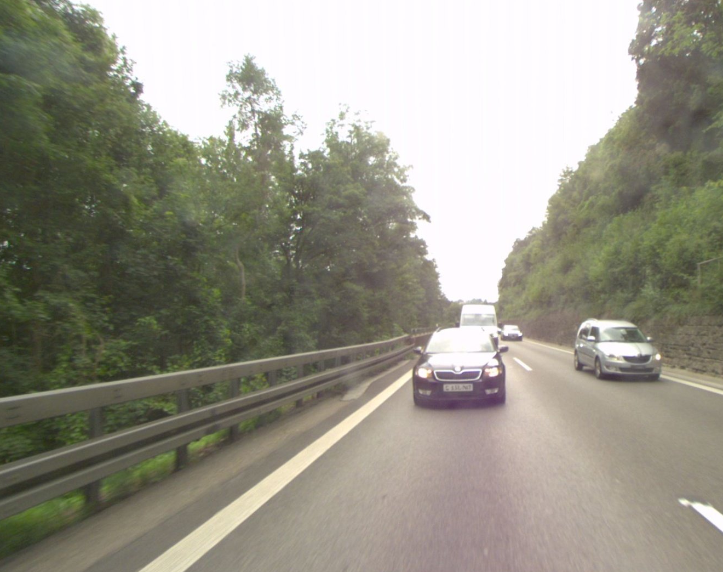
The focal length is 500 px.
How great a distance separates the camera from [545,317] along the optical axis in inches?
1788

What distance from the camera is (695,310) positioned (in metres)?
13.6

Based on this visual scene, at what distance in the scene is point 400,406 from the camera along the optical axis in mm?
10016

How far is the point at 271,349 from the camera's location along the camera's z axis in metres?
22.3

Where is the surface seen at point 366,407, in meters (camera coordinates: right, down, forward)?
(0.21, 2.47, 10.22)

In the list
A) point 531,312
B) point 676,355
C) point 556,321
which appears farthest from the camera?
point 531,312

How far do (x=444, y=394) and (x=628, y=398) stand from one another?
157 inches

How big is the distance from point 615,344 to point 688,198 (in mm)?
9418

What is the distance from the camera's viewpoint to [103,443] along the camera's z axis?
35.2 ft

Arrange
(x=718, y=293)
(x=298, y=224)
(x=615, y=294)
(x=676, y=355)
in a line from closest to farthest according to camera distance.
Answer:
(x=718, y=293)
(x=676, y=355)
(x=615, y=294)
(x=298, y=224)

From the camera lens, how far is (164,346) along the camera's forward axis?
1567 cm

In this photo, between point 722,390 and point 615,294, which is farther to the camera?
point 615,294

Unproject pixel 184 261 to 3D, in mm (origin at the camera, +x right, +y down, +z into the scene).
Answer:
(-4887, -636, 16403)

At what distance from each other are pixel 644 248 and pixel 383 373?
39.2 ft

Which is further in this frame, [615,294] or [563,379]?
[615,294]

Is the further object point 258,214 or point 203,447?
point 258,214

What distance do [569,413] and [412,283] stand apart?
194 feet

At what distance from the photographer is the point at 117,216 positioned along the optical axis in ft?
48.3

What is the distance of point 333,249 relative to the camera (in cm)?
2787

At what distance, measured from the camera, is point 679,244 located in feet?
53.0

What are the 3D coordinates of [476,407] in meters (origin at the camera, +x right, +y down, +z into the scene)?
(2.25, 2.32, 9.16)

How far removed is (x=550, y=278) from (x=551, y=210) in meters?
30.8

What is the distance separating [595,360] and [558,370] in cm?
185
